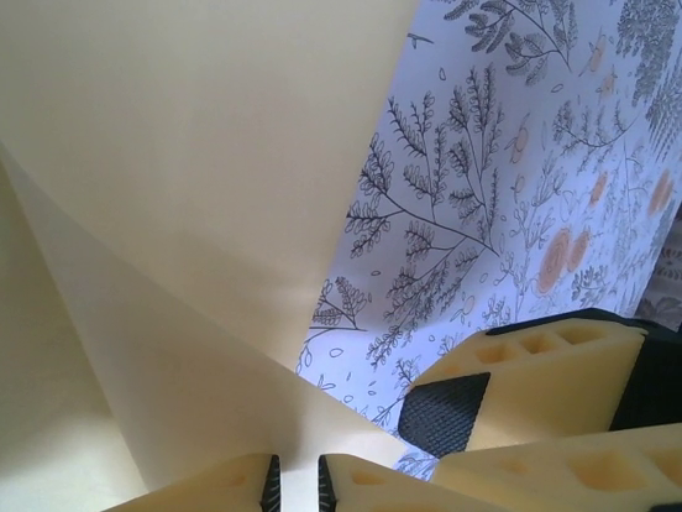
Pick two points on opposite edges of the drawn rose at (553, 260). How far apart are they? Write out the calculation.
Real size ≈ 3.8 cm
Endpoints: (540, 292), (568, 229)
Size in the image = √((568 - 540)² + (292 - 229)²) = 69 px
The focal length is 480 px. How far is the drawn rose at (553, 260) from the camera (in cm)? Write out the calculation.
Distance = focal length × real size / size in the image = 480 × 3.8 / 69 = 26.4 cm
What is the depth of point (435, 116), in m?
0.143
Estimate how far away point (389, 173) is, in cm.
13.7
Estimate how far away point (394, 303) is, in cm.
16.4
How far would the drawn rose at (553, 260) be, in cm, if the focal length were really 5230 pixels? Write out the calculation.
Distance = focal length × real size / size in the image = 5230 × 3.8 / 69 = 288.0 cm
